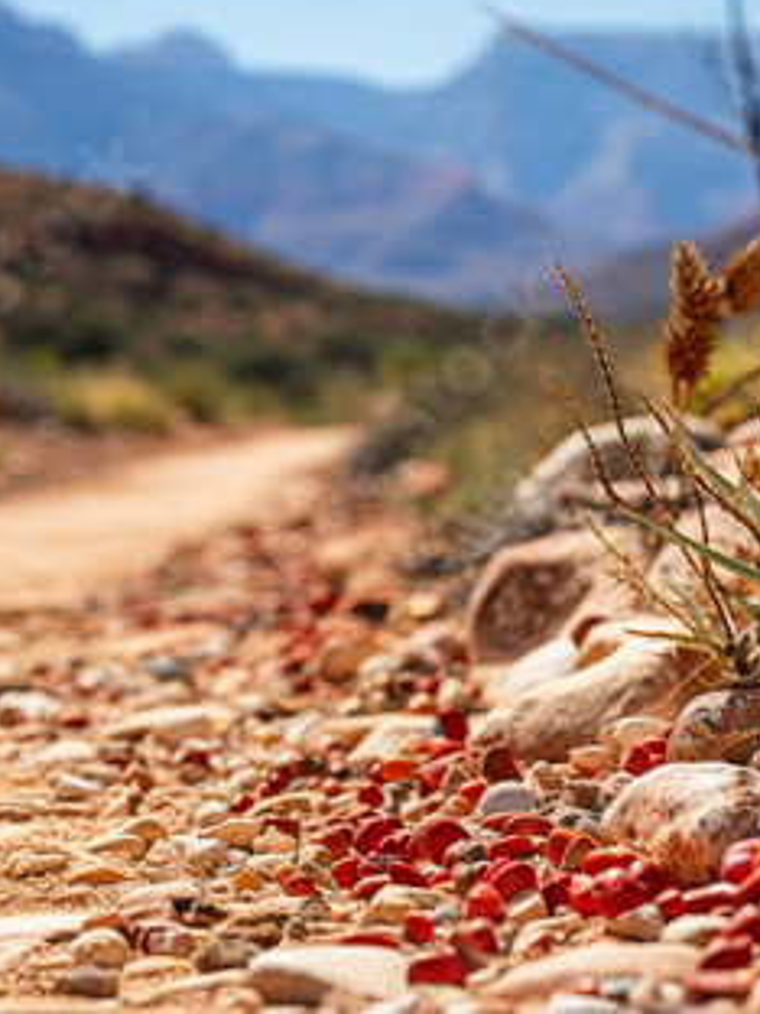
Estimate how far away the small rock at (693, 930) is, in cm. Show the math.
Edge pixels: (662, 930), (723, 930)
True span ≈ 10.0 cm
Span in pixels = 723 − 662 = 61 px
Focal length ≈ 1420 px
Depth = focal length × true span ÷ span in pixels = 1420 × 10.0 ÷ 61 = 232.8 cm
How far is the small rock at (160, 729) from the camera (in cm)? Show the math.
Edge pixels: (102, 733), (229, 723)
True span ≈ 39.5 cm
Span in pixels = √((229 − 102)² + (733 − 723)²) = 127 px
Depth = focal length × true span ÷ span in pixels = 1420 × 39.5 ÷ 127 = 441.7 cm
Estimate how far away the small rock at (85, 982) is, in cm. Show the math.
Edge pixels: (55, 979), (118, 985)
True span ≈ 10.5 cm
Span in pixels = √((118 − 55)² + (985 − 979)²) = 63 px
Depth = focal length × true span ÷ span in pixels = 1420 × 10.5 ÷ 63 = 236.7 cm
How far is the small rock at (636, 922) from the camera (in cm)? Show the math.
Edge pixels: (607, 922), (665, 922)
True span ≈ 9.8 cm
Span in pixels = 665 − 607 = 58 px
Depth = focal length × true span ÷ span in pixels = 1420 × 9.8 ÷ 58 = 239.9 cm
